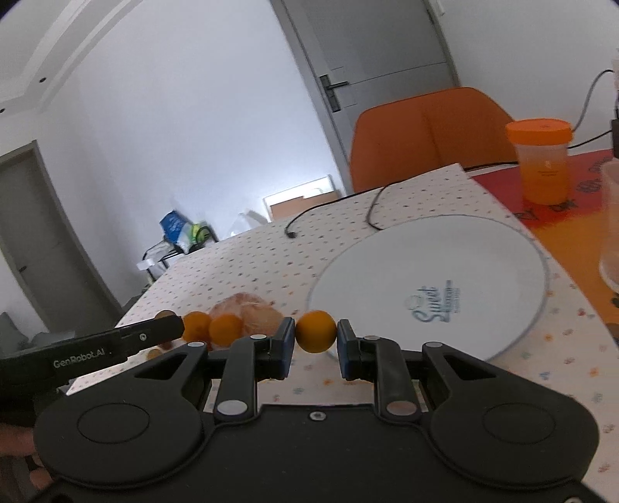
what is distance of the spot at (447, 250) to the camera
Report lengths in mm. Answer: 276
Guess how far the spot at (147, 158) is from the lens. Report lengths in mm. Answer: 1762
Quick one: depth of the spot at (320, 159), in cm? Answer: 169.0
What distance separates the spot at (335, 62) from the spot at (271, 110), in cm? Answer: 47.8
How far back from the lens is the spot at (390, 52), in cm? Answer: 129.8
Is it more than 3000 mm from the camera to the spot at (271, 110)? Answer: no
